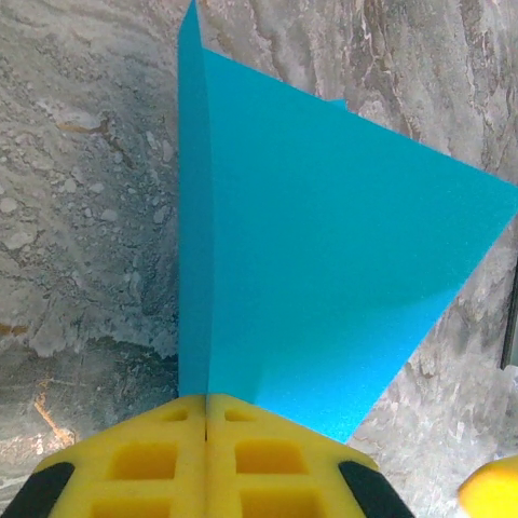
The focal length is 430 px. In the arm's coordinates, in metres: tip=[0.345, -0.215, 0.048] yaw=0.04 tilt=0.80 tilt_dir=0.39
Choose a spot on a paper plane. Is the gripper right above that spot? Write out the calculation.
Paper plane: at (311, 248)
Going straight down, the gripper lands at: (121, 370)
Error right in the picture: about 0.042 m
Error up in the picture: about 0.032 m
Picture right, in the arm's axes = (cos(yaw), sin(yaw)) = (cos(0.04), sin(0.04)) = (0.999, 0.040)
Picture up, in the arm's axes = (-sin(yaw), cos(yaw)) = (-0.040, 0.999)
Move = error right * picture right + error up * picture up = 0.042 * (0.999, 0.040) + 0.032 * (-0.040, 0.999) = (0.041, 0.034) m
Target = tip + move = (0.345, -0.215) + (0.041, 0.034) = (0.386, -0.181) m
Distance to move = sqrt(0.041^2 + 0.034^2) = 0.053 m
Lined up (within 0.02 m)? 0.053 >= 0.02, so no
